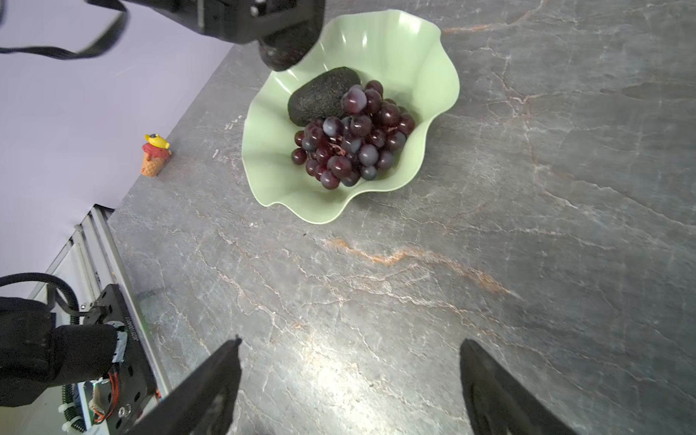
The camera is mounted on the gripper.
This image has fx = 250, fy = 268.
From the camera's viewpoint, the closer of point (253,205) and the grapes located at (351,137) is the grapes located at (351,137).
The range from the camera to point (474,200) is 23cm.
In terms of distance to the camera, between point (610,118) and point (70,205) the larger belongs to point (70,205).
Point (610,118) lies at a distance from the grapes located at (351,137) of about 21cm.
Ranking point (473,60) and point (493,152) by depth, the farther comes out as point (473,60).
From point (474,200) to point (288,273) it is 20cm.
